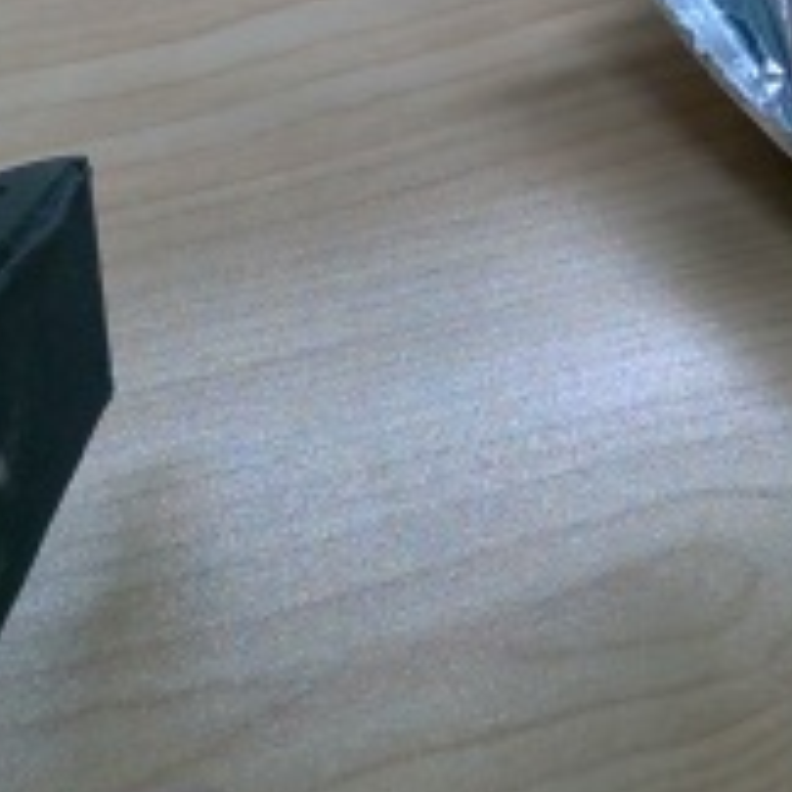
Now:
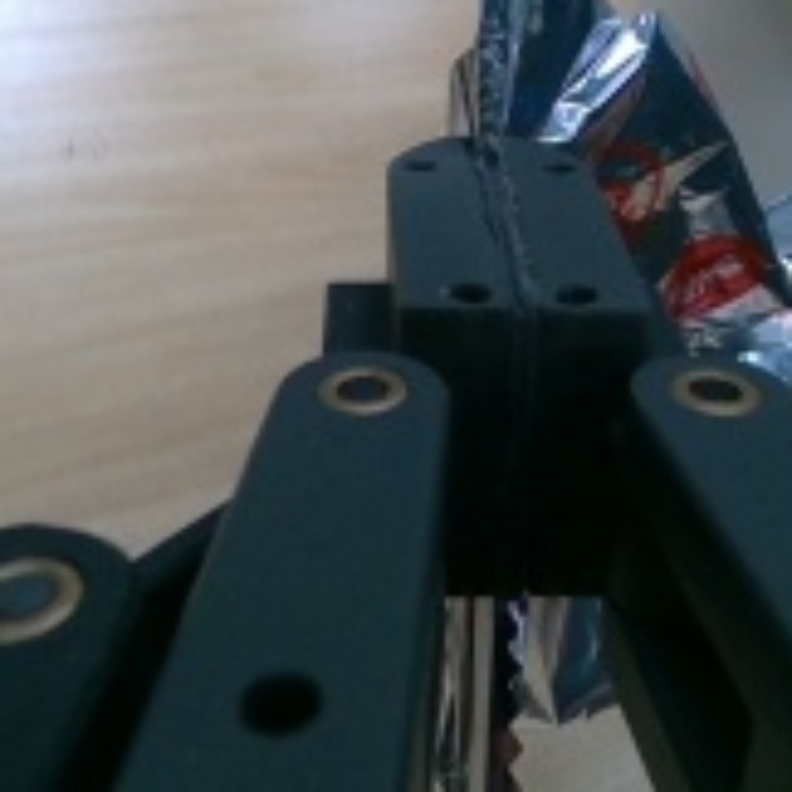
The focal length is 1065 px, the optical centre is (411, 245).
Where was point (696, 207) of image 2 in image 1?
moved
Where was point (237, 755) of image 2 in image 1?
on the gripper
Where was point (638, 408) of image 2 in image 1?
on the gripper
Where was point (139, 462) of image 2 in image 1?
out of view
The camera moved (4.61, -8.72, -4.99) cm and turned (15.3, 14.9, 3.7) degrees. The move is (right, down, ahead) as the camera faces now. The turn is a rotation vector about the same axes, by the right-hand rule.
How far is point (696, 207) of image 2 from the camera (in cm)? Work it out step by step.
In image 1: it moved, so can't triangulate
Depth: about 14.6 cm
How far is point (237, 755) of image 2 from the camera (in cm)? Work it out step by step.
In image 1: it moves with the camera, so can't triangulate
Depth: about 4.8 cm
